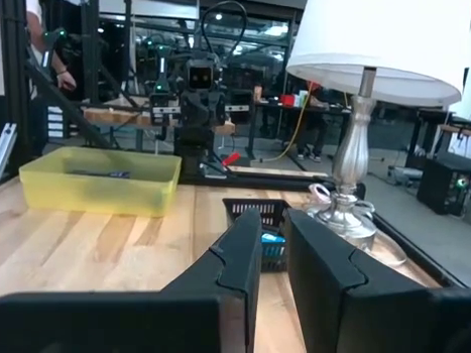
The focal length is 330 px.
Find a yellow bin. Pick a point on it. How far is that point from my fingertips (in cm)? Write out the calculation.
Where the fingertips would meet: pixel (279, 225), depth ≈ 10.9 cm
Yellow bin: pixel (60, 188), depth ≈ 54.0 cm
Forward = object depth − fingertip depth = 54.0 − 10.9 = 43.1 cm
Right of the fingertips ≈ -32.0 cm
Down from the fingertips ≈ 1.3 cm
Straight-line distance = √(forward² + right² + down²) = √(43.1² + (-32.0)² + 1.3²) = 53.7 cm
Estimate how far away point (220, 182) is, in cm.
76.2
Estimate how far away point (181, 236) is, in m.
0.520
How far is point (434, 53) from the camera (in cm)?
39.0
